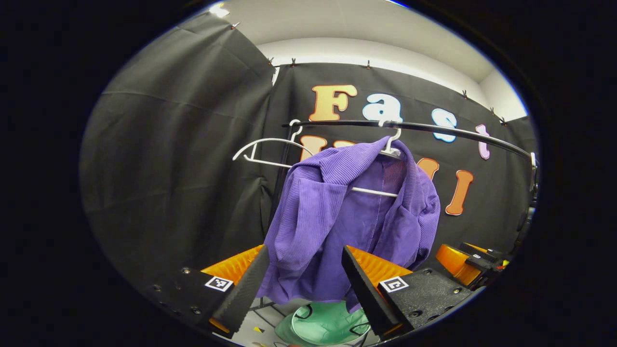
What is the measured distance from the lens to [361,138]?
0.729 metres

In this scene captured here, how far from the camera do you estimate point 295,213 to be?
0.249 meters

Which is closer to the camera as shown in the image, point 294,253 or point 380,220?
point 294,253

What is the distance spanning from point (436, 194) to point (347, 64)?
110.0 centimetres

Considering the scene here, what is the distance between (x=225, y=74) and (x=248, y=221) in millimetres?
994

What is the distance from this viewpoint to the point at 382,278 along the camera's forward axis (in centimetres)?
7.2

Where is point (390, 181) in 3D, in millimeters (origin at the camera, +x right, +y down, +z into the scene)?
(192, 16, 321)

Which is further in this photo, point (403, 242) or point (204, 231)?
point (204, 231)

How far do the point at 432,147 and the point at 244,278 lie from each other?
86.6cm

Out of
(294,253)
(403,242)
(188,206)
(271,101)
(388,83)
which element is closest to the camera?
(294,253)

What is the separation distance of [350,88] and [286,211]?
913 mm

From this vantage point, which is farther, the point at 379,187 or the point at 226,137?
the point at 226,137

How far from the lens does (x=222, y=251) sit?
0.712m

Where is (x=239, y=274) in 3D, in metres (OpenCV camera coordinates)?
(-0.048, 0.079, 0.080)

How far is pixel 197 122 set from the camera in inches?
19.16

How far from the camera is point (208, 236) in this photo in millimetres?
619

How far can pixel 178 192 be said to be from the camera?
0.450 metres

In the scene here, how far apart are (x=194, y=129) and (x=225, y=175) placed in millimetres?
320

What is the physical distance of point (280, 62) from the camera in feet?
3.189

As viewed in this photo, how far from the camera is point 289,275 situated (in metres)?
0.279

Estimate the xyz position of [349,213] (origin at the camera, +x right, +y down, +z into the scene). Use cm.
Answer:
(9.4, 9.7, 32.9)

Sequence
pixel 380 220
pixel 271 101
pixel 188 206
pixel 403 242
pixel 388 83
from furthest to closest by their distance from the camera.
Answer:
pixel 271 101, pixel 388 83, pixel 188 206, pixel 380 220, pixel 403 242

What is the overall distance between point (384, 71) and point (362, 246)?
114.7 centimetres
